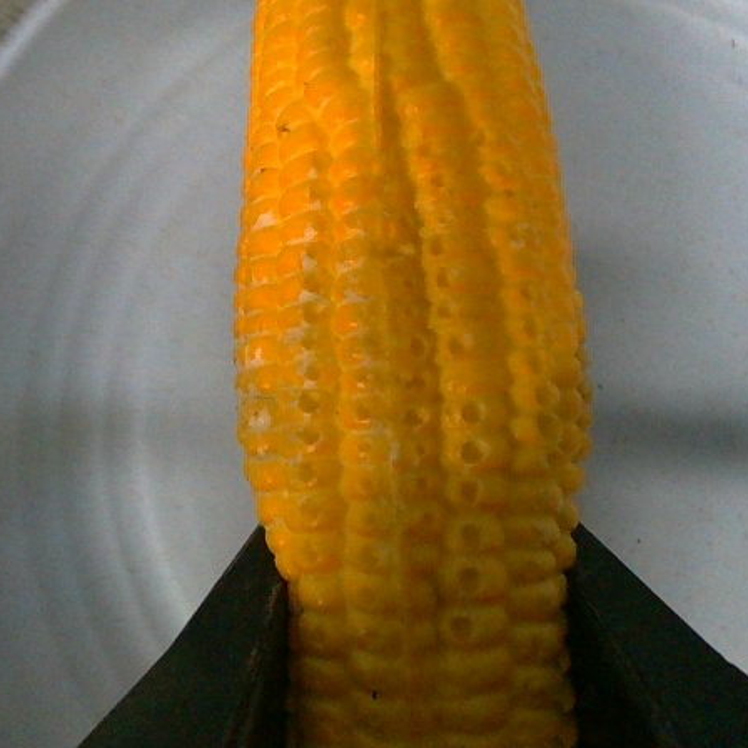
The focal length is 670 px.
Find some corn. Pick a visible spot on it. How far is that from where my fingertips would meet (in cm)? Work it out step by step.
Where the fingertips would meet: pixel (410, 504), depth ≈ 10.0 cm
Corn: pixel (414, 389), depth ≈ 7.3 cm
Forward = object depth - fingertip depth = 7.3 - 10.0 = -2.7 cm
Right of the fingertips ≈ -0.2 cm
Down from the fingertips ≈ -1.9 cm
Total distance = sqrt(forward^2 + right^2 + down^2) = sqrt((-2.7)^2 + (-0.2)^2 + (-1.9)^2) = 3.3 cm
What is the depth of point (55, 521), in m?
0.12
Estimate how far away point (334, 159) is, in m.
0.08
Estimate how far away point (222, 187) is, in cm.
13.1
